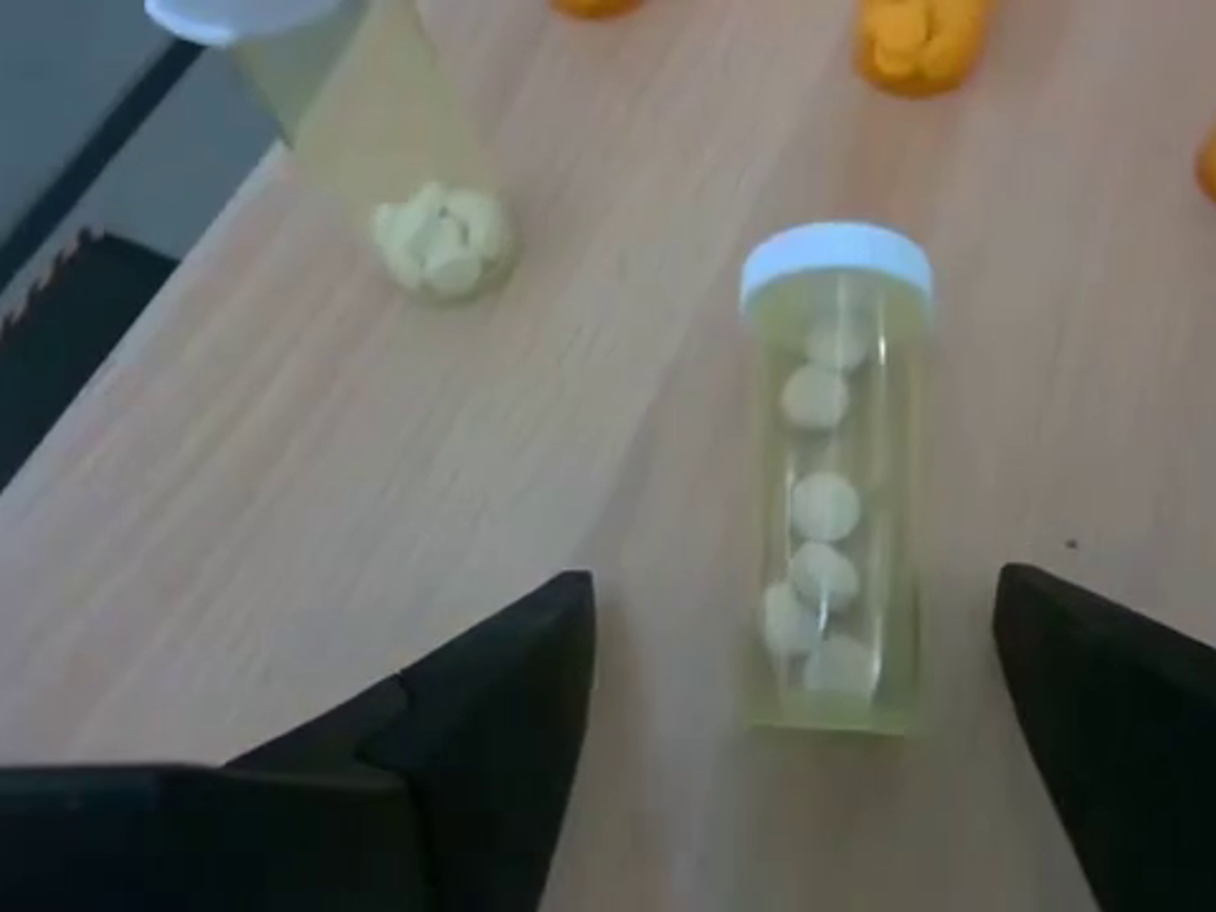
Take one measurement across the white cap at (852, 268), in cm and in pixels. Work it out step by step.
True span ≈ 2.5 cm
Opposite edges: (742, 270), (930, 267)
Span in pixels = √((930 - 742)² + (270 - 267)²) = 188 px
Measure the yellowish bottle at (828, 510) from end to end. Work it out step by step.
True span ≈ 6.5 cm
Opposite edges: (820, 728), (840, 224)
Span in pixels = √((840 - 820)² + (728 - 224)²) = 504 px
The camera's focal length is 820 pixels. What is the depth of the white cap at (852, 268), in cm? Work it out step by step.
Distance from the camera = focal length · true span / span in pixels = 820 · 2.5 / 188 = 10.9 cm
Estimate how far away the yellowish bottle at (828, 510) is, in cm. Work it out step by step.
Distance from the camera = focal length · true span / span in pixels = 820 · 6.5 / 504 = 10.6 cm
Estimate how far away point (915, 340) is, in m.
0.117
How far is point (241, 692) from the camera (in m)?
0.113
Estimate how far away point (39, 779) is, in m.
0.036
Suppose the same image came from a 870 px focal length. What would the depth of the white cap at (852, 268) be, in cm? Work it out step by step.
Distance from the camera = focal length · true span / span in pixels = 870 · 2.5 / 188 = 11.6 cm
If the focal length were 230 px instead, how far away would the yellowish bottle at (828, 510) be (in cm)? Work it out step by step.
Distance from the camera = focal length · true span / span in pixels = 230 · 6.5 / 504 = 3.0 cm
